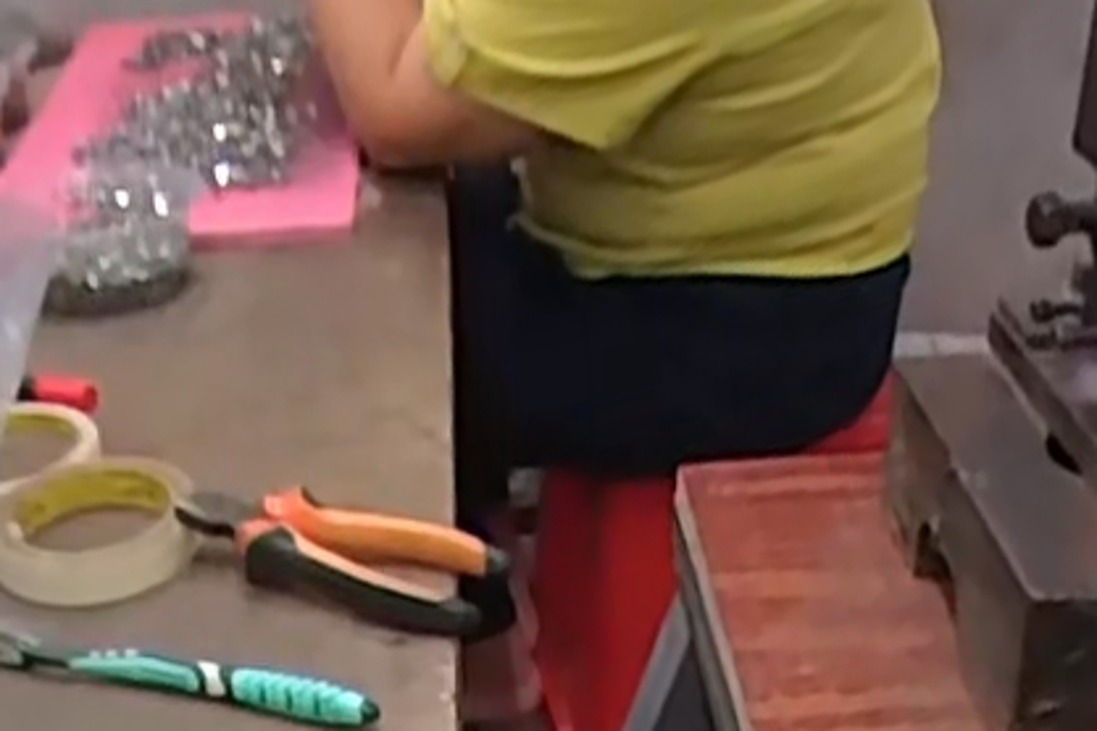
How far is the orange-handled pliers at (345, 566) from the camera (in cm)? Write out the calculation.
Edge pixels: (178, 521), (515, 599)
True size across the view ≈ 15.1 cm
Size in pixels = √((515 − 178)² + (599 − 521)²) = 346 px
Focal length ≈ 1610 px
Depth = focal length × true size ÷ size in pixels = 1610 × 15.1 ÷ 346 = 70.3 cm
